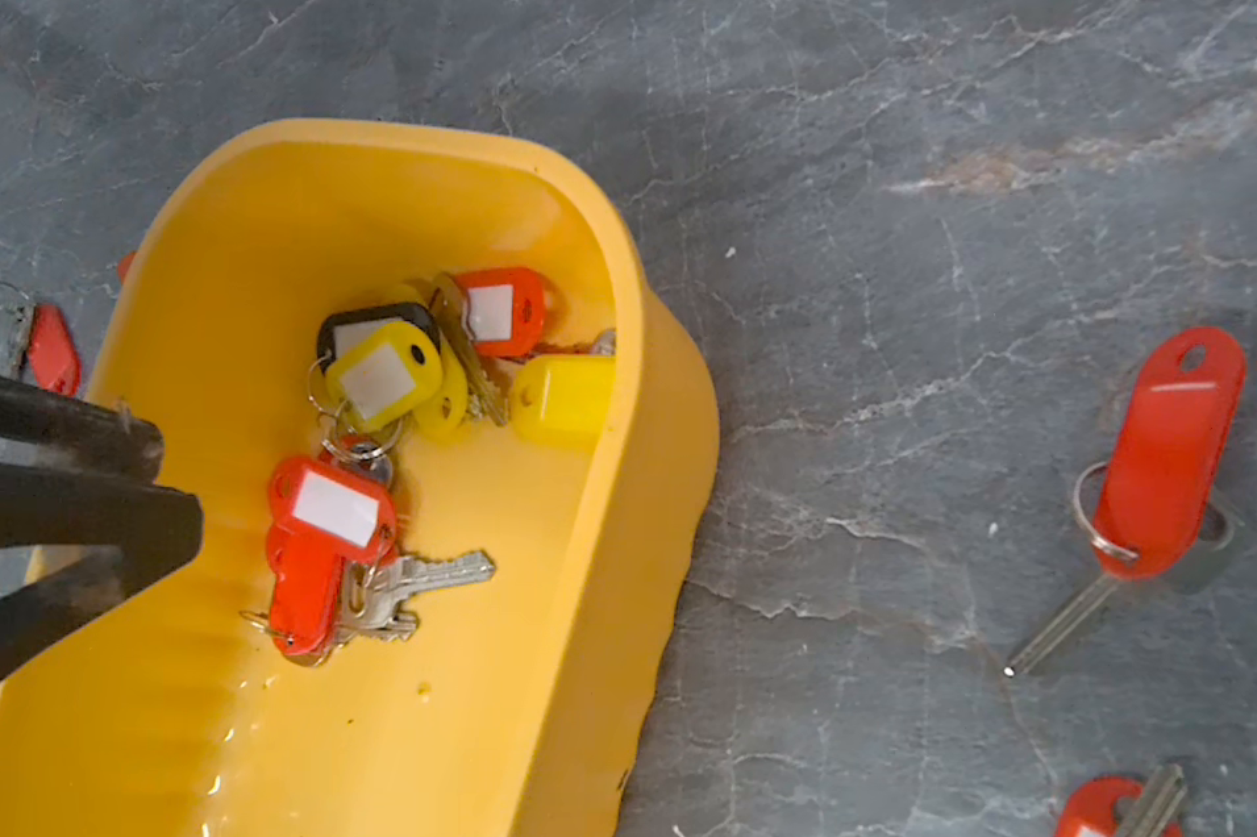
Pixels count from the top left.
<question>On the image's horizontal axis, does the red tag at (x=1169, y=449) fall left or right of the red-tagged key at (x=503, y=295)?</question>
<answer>Right</answer>
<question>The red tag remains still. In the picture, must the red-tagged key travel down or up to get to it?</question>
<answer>Down</answer>
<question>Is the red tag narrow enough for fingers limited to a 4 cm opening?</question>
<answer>Yes</answer>
